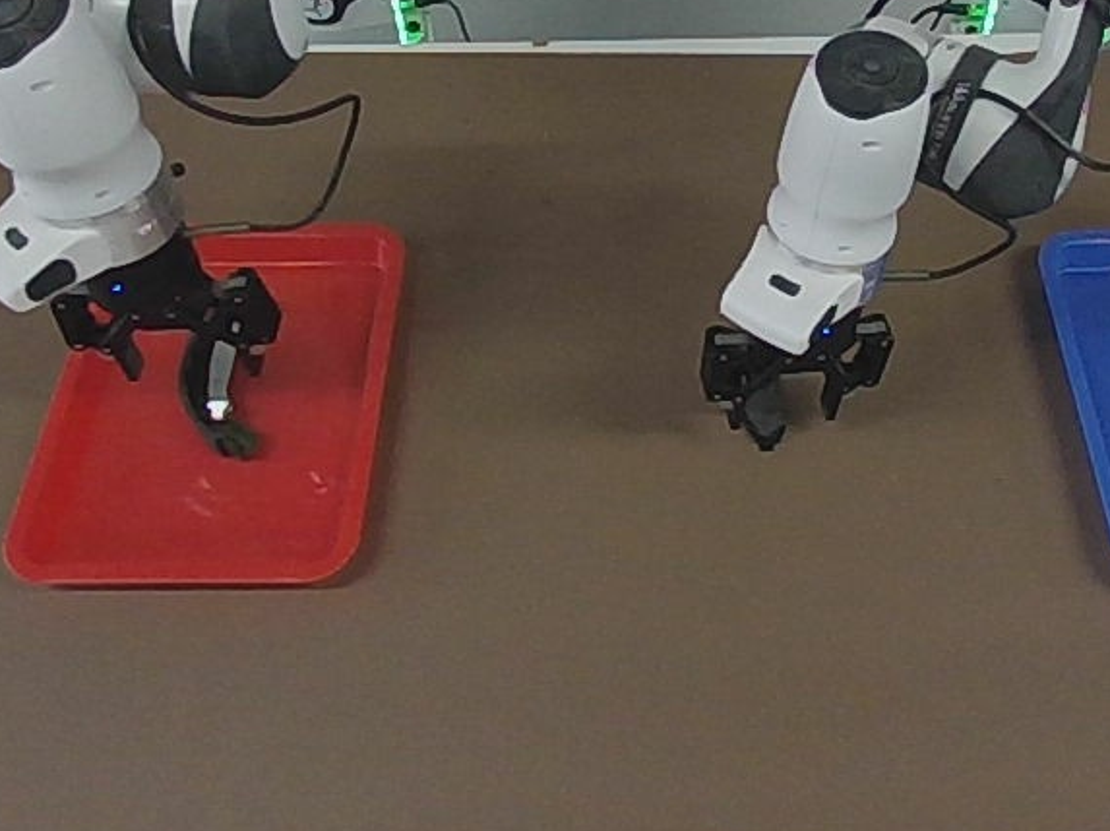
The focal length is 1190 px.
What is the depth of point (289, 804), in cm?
81.4
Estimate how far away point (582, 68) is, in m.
1.224
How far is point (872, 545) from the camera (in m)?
0.930
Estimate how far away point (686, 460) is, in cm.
96.8
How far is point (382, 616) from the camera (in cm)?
89.1
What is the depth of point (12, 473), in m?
0.942
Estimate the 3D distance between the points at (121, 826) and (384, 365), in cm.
37.6
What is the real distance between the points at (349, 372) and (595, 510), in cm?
24.8
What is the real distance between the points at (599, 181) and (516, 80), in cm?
15.9
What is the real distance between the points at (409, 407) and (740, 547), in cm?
30.0
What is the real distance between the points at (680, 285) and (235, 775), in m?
0.519
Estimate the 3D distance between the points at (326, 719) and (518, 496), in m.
0.211
